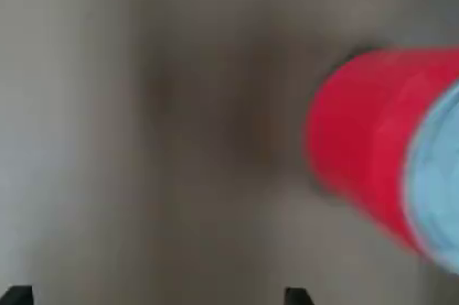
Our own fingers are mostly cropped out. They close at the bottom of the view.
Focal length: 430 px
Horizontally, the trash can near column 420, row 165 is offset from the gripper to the right.
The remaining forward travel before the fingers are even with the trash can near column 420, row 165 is 15 cm.
